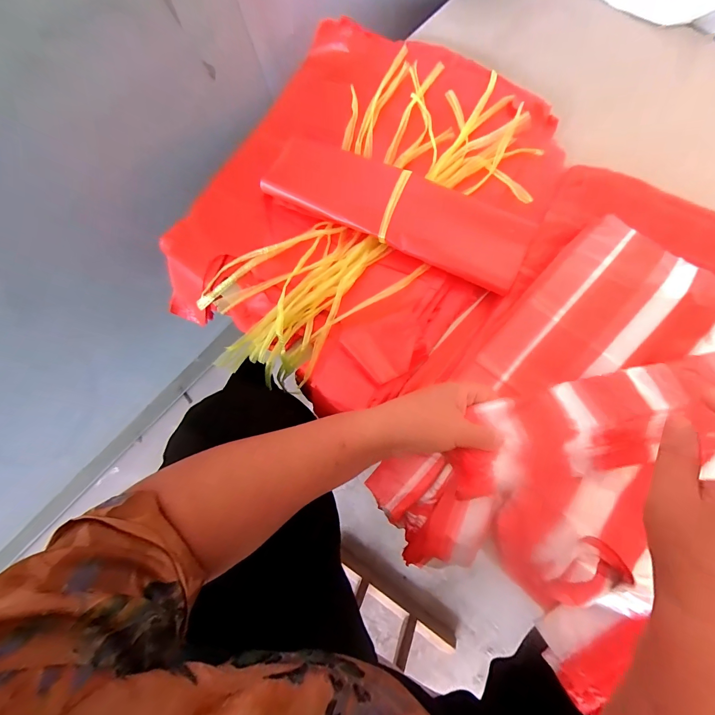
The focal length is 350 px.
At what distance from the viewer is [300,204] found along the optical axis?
1.575 feet

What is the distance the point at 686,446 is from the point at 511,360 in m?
0.183

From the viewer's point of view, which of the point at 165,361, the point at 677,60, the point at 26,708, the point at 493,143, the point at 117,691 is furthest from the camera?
the point at 165,361

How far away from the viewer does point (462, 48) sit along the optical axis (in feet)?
1.804

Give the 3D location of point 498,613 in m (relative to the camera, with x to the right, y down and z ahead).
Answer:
(0.308, 0.560, 0.760)

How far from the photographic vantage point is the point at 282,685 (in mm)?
222

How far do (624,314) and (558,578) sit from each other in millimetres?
289

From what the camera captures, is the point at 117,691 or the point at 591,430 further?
the point at 591,430

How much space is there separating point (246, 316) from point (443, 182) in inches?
12.85

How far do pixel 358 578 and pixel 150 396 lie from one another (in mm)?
747

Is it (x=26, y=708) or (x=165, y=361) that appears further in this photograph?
(x=165, y=361)

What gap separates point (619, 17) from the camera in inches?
21.67

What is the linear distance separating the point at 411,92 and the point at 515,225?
0.248 meters

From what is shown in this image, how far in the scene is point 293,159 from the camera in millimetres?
481

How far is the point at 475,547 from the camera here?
369 millimetres

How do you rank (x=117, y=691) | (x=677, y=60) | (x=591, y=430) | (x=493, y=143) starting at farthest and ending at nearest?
1. (x=677, y=60)
2. (x=493, y=143)
3. (x=591, y=430)
4. (x=117, y=691)

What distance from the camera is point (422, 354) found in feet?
1.444

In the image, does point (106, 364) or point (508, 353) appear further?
point (106, 364)

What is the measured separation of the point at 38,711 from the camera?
163 mm

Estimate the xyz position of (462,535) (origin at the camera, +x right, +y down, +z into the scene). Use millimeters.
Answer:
(112, 190, 371)

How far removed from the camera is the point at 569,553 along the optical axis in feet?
1.147

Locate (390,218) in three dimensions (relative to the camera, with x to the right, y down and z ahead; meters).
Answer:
(0.042, -0.179, 0.447)

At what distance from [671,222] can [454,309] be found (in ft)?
0.911
